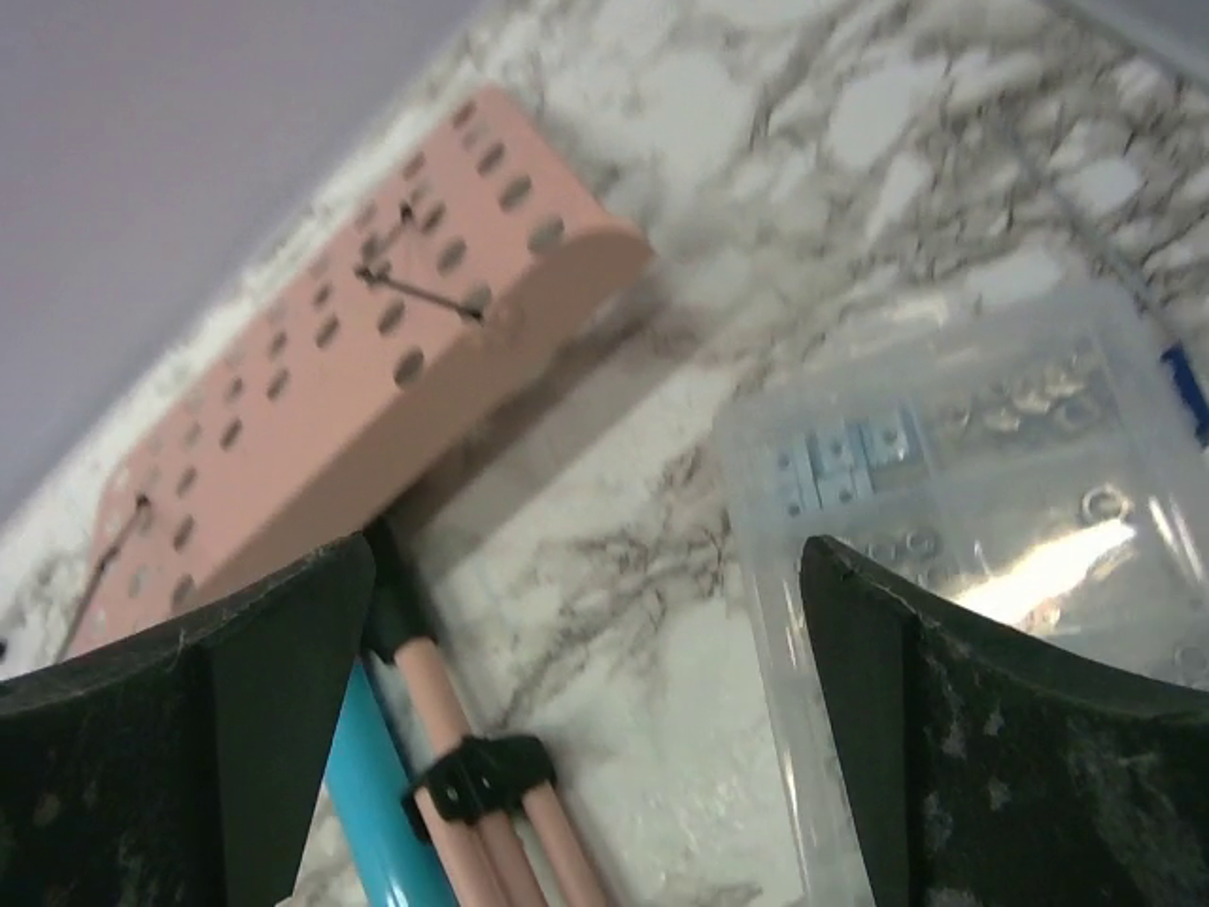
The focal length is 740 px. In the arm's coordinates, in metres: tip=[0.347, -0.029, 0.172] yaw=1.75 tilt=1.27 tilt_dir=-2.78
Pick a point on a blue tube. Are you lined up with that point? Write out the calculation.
Blue tube: at (401, 873)
Going straight down, the gripper lands at: (810, 634)
Gap right in the image ≈ -0.171 m
Gap up in the image ≈ -0.088 m
Image right, in the arm's axes = (cos(yaw), sin(yaw)) = (cos(1.75), sin(1.75)) = (-0.178, 0.984)
Image up, in the arm's axes = (-sin(yaw), cos(yaw)) = (-0.984, -0.178)
Move = gap right × image right + gap up × image up = -0.171 × (-0.178, 0.984) + (-0.088) × (-0.984, -0.178) = (0.117, -0.153) m
New position = tip + move = (0.347, -0.029) + (0.117, -0.153) = (0.464, -0.182) m
Distance to move = √(0.117² + (-0.153)²) = 0.193 m
Lined up (within 0.02 m)? 0.193 ≥ 0.02, so no
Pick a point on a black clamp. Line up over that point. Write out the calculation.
Black clamp: at (480, 779)
Going straight down, the gripper lands at: (810, 634)
Gap right in the image ≈ -0.121 m
Gap up in the image ≈ -0.050 m
Image right, in the arm's axes = (cos(yaw), sin(yaw)) = (cos(1.75), sin(1.75)) = (-0.178, 0.984)
Image up, in the arm's axes = (-sin(yaw), cos(yaw)) = (-0.984, -0.178)
Move = gap right × image right + gap up × image up = -0.121 × (-0.178, 0.984) + (-0.050) × (-0.984, -0.178) = (0.071, -0.110) m
New position = tip + move = (0.347, -0.029) + (0.071, -0.110) = (0.418, -0.139) m
Distance to move = √(0.071² + (-0.110)²) = 0.131 m
Lined up to begin with (within 0.02 m)? 0.131 ≥ 0.02, so no
